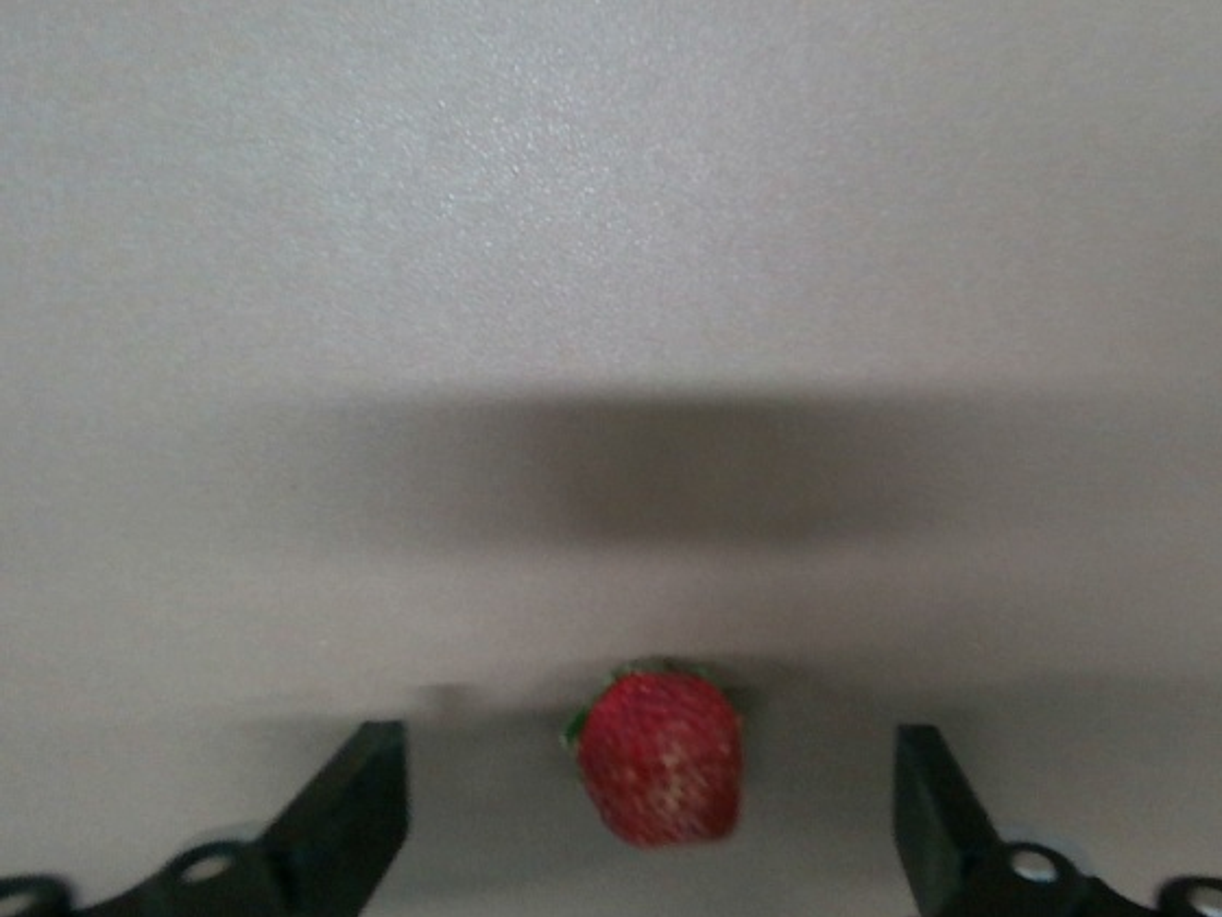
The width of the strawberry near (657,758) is 3.2 centimetres.
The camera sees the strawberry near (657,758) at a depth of 15.2 centimetres.
